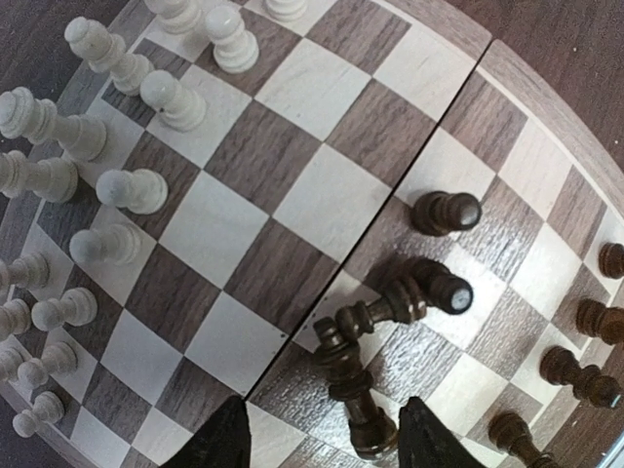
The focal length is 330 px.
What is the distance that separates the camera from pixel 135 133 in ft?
0.35

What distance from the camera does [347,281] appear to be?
0.11 m

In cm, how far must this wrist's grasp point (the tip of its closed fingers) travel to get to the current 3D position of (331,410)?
2.2

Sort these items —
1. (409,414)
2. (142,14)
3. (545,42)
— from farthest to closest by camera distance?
1. (545,42)
2. (142,14)
3. (409,414)

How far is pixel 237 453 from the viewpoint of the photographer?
8.0cm

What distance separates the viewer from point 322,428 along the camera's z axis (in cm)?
11.3

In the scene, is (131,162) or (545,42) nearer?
(131,162)

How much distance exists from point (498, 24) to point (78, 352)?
0.26 m

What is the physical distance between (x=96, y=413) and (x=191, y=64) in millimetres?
155

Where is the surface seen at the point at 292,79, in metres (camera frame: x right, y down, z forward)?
(-0.010, -0.058, 0.106)

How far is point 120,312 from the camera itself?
0.11 meters

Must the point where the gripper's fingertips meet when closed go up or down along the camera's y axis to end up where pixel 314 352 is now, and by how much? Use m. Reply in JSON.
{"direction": "up", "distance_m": 0.018}

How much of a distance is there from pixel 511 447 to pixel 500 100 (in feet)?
0.46

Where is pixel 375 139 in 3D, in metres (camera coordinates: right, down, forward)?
(0.019, -0.035, 0.107)

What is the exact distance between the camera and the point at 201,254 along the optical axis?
0.11 metres

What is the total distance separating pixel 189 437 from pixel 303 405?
0.170 ft

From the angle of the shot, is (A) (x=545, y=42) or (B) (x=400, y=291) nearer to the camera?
(B) (x=400, y=291)

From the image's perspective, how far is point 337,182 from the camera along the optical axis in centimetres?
10.8

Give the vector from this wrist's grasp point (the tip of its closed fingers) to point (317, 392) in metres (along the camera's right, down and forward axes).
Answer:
(-0.002, 0.001, 0.019)

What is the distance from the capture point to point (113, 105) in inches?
4.15

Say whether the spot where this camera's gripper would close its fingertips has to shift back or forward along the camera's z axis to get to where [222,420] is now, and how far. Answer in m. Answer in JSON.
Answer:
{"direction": "back", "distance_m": 0.017}

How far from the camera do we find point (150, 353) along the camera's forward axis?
0.11 metres

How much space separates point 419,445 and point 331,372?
0.122 ft

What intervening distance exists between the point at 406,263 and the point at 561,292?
74 mm

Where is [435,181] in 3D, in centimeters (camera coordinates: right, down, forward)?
(4.0, -2.1, 10.8)

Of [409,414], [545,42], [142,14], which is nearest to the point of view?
[409,414]

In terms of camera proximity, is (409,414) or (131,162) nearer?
(409,414)
